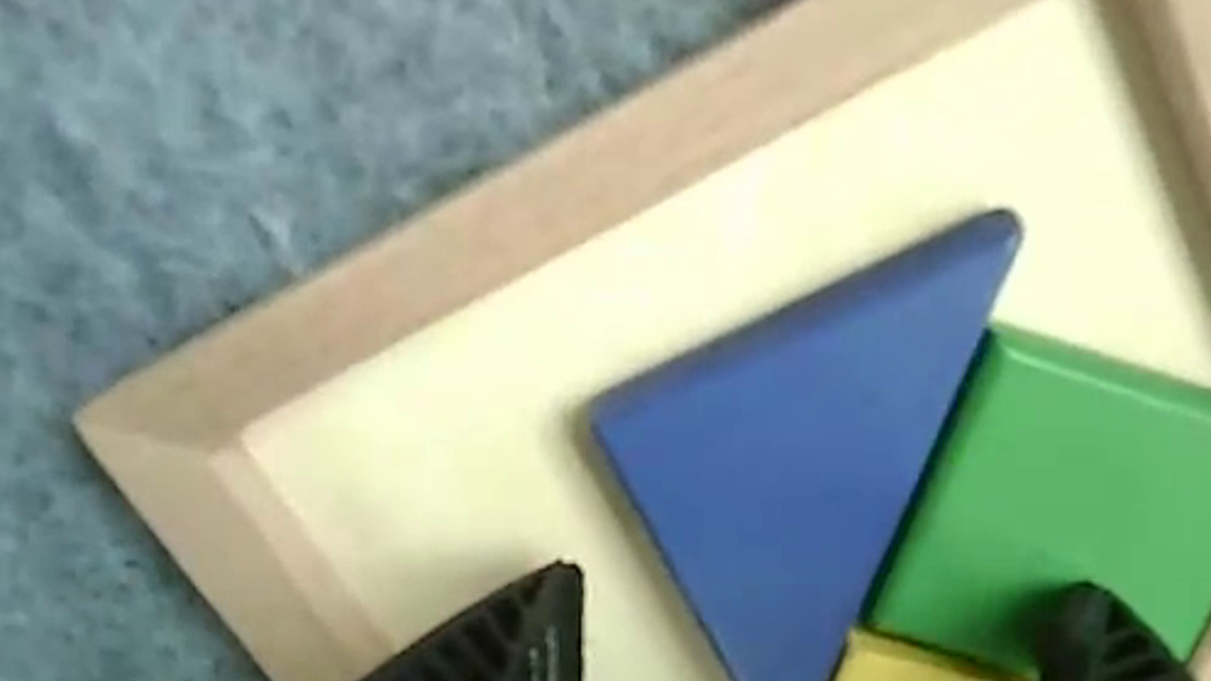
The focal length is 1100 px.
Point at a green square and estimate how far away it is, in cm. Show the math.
Pixel: (1090, 501)
Edge pixels: (1013, 680), (1155, 375)
Size in pixels = √((1155 - 1013)² + (680 - 375)²) = 336 px
Physical size ≈ 3.7 cm
Depth = focal length × physical size / size in pixels = 1100 × 3.7 / 336 = 12.1 cm
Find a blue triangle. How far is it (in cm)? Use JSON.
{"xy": [811, 452], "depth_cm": 11.2}
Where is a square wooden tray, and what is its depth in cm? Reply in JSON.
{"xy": [650, 123], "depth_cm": 10.0}
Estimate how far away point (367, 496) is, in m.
0.12
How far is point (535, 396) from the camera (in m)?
0.12
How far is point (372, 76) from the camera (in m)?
0.11
